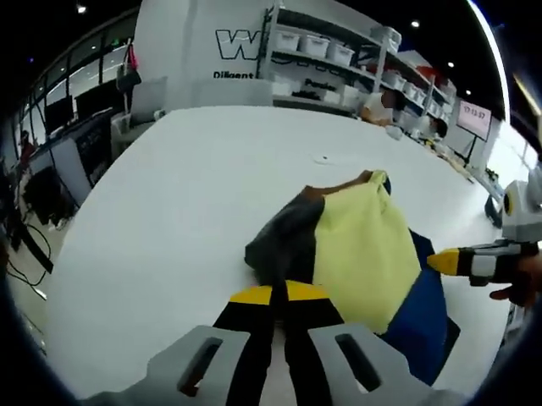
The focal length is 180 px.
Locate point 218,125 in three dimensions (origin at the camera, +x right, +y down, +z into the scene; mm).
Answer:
(-168, -230, 483)

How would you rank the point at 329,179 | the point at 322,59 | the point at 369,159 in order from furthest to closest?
1. the point at 322,59
2. the point at 369,159
3. the point at 329,179

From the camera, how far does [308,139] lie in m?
0.458

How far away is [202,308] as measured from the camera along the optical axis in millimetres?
124

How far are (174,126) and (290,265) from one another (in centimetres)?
56.7

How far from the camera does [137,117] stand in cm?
135.2

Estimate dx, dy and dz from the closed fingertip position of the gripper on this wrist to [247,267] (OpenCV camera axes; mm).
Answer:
(-24, 12, 38)

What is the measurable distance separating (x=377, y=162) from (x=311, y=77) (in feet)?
8.114

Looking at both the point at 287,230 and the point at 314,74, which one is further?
the point at 314,74

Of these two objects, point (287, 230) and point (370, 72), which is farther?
point (370, 72)

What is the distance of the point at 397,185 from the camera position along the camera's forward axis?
33.6cm

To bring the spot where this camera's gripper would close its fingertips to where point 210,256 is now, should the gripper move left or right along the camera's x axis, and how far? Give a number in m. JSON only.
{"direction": "left", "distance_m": 0.062}

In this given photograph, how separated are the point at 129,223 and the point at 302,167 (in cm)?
29.8

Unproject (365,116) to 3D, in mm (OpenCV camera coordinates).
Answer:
(1058, -1012, 1736)

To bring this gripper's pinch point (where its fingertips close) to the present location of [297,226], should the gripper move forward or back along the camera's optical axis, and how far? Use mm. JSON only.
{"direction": "forward", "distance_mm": 21}

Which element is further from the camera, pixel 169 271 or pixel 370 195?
pixel 370 195

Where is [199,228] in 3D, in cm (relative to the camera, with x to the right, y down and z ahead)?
(-8.6, 3.0, 19.0)

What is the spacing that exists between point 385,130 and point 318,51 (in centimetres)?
139.3

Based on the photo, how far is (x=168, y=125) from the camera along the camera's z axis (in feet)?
1.594

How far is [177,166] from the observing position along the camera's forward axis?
0.942 feet

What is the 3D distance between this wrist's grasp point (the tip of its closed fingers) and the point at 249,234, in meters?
0.075

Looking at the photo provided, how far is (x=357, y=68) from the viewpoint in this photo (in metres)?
2.074

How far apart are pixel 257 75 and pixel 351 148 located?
2.216 meters

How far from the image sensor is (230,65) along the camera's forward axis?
1.783m

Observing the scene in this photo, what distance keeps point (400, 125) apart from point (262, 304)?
318.6cm

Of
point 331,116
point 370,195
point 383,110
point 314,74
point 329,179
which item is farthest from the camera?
point 314,74

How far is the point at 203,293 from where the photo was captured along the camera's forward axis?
135 mm
